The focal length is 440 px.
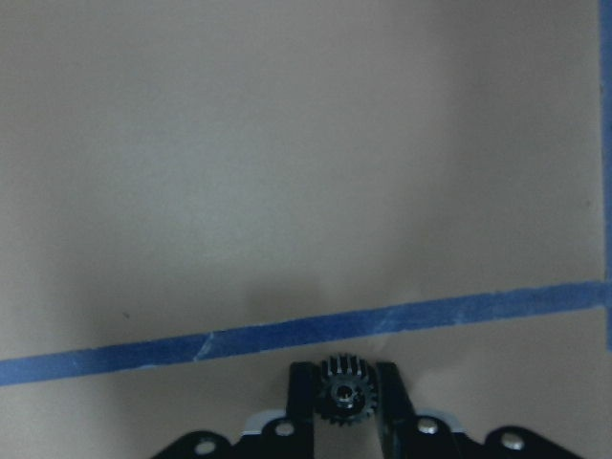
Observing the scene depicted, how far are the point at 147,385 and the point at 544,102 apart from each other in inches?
6.36

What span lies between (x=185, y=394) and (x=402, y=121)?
0.392ft

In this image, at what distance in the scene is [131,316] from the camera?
0.153 metres

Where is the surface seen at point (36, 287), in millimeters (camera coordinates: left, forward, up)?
(94, 152, -19)

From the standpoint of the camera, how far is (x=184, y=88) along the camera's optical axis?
0.448ft

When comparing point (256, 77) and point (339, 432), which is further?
point (256, 77)

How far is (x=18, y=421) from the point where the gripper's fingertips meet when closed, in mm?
121

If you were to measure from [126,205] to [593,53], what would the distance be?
151 mm

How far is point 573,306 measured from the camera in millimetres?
146

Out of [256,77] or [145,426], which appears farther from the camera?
[145,426]

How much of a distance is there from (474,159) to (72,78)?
0.127 metres

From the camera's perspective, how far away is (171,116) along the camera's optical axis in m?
0.138

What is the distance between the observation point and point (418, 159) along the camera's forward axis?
138 mm

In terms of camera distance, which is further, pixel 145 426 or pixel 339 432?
pixel 145 426

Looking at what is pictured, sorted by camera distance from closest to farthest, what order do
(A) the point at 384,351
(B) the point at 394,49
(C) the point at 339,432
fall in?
(C) the point at 339,432 → (B) the point at 394,49 → (A) the point at 384,351

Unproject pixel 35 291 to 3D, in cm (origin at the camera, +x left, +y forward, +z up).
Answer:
(9.4, 15.3, -2.1)

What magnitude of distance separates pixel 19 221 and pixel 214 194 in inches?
2.63

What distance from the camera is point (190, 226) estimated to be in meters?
0.146

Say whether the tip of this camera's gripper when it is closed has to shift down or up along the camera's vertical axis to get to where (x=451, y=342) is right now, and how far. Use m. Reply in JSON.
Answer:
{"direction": "up", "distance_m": 0.020}

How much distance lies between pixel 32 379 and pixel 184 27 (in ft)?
0.439

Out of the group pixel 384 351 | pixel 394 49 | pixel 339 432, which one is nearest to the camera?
pixel 339 432

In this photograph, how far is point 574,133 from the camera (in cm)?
13.5

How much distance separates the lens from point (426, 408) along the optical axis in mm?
156

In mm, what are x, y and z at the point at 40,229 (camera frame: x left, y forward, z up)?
(90, 148, 0)

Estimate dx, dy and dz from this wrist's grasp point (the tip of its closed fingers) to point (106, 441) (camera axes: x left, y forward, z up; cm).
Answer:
(8.7, 0.4, -2.1)

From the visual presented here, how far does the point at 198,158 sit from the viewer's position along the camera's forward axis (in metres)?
0.141

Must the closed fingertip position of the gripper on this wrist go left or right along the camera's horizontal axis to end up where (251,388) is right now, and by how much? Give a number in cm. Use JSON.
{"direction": "left", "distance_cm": 3.2}
